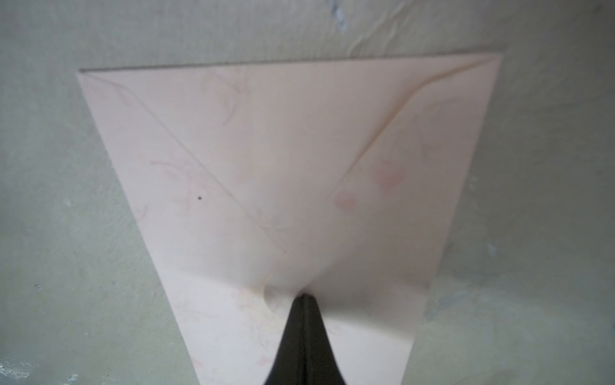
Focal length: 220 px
Looking at the spot at pixel x=307, y=127 and the spot at pixel x=475, y=296, the camera sits closer to the spot at pixel x=307, y=127.
The range from the camera to the spot at pixel x=177, y=170 is 69 millimeters.
The camera's distance to the spot at pixel x=82, y=319 comes out to 114 millimeters.
Between the spot at pixel x=367, y=368 and the spot at pixel x=292, y=148, the object deeper in the scene is the spot at pixel x=367, y=368.
